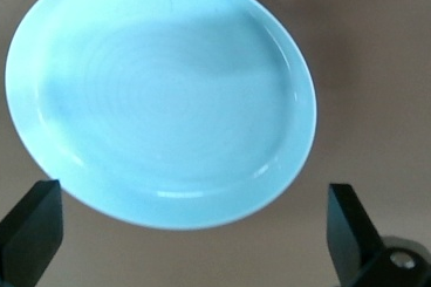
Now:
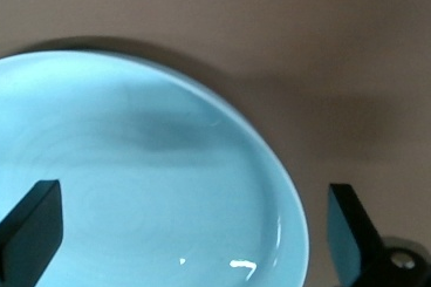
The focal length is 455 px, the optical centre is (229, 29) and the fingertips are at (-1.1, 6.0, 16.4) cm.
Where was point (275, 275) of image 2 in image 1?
[289, 145]
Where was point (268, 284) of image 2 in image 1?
[285, 150]
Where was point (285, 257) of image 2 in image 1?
[296, 128]
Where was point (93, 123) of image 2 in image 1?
[149, 35]
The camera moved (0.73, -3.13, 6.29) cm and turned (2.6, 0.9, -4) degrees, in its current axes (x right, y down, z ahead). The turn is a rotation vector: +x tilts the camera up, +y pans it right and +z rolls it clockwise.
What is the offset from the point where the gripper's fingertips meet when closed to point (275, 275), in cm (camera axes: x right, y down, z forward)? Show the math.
In image 1: (289, 145)
Lens distortion: small
Without the rotation = (289, 145) rotated by (-2.6, -0.9, 4) degrees = (273, 171)
Parallax in y = 171 - 275 = -104 px
Pixels from centre = 171 - 29 = 142 px
Depth = (focal length × move down - pixels from centre × move ahead) / parallax = (455 × (-3.13) - 142 × 6.29) / (-104) = (-1424.15 - 893.18) / (-104) = -2317.33 / (-104) = 22.3 cm
Right of the camera = (x - centre x) × depth / focal length = (275 - 229) × 22.3 / 455 = 2.3 cm
Down from the camera = (y - centre y) × depth / focal length = (275 - 29) × 22.3 / 455 = 12.1 cm
Offset = (right, down, depth) - fingertips = (2.3, 12.1, 22.3) - (-1.1, 6.0, 16.4) = (3.4, 6.1, 5.9) cm
Is that point where the fingertips would close? no
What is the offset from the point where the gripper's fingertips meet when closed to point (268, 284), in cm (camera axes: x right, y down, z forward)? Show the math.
In image 1: (285, 150)
Lens distortion: small
Without the rotation = (285, 150) rotated by (-2.6, -0.9, 4) degrees = (269, 176)
Parallax in y = 176 - 284 = -108 px
Pixels from centre = 176 - 29 = 147 px
Depth = (focal length × move down - pixels from centre × move ahead) / parallax = (455 × (-3.13) - 147 × 6.29) / (-108) = (-1424.15 - 924.63) / (-108) = -2348.78 / (-108) = 21.7 cm
Right of the camera = (x - centre x) × depth / focal length = (268 - 229) × 21.7 / 455 = 1.9 cm
Down from the camera = (y - centre y) × depth / focal length = (284 - 29) × 21.7 / 455 = 12.2 cm
Offset = (right, down, depth) - fingertips = (1.9, 12.2, 21.7) - (-1.1, 6.0, 16.4) = (3.0, 6.2, 5.3) cm
Is that point where the fingertips would close? no
